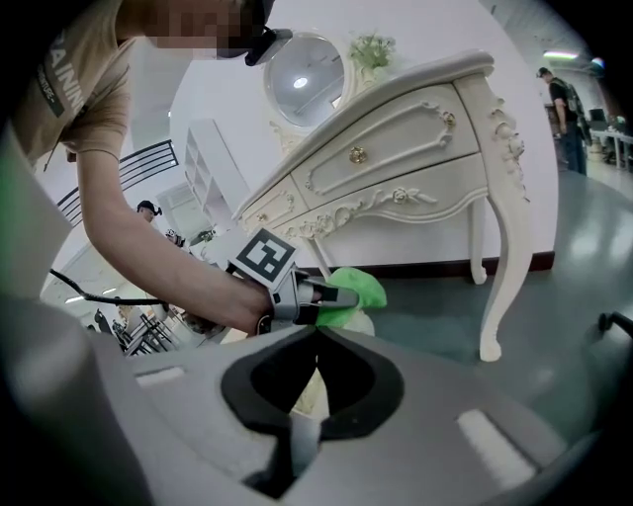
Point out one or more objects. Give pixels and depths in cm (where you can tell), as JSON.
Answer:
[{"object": "ornate cream dressing table", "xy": [396, 163], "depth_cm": 21.8}, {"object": "seat", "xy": [315, 386]}, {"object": "round mirror", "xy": [303, 76]}]

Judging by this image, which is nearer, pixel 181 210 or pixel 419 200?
pixel 419 200

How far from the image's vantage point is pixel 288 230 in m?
0.520

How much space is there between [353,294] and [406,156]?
9.57 inches

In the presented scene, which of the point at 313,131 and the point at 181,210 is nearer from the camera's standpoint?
the point at 313,131

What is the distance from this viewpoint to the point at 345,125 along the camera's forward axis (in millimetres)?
226

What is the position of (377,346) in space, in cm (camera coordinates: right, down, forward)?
(3.5, 5.3, 7.3)

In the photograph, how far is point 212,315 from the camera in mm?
148

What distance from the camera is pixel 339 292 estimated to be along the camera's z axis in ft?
0.679

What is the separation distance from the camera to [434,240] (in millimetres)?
626

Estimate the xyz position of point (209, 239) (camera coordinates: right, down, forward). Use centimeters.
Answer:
(-140.2, -17.9, 170.9)

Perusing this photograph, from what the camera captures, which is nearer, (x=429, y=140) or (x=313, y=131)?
(x=429, y=140)

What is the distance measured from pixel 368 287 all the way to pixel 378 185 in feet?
0.643

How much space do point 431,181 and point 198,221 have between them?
479.2cm

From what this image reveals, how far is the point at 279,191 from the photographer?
0.446 metres

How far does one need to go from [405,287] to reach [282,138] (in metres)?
1.133

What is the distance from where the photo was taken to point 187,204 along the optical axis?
10.622 feet

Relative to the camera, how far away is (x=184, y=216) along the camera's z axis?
321.3 centimetres
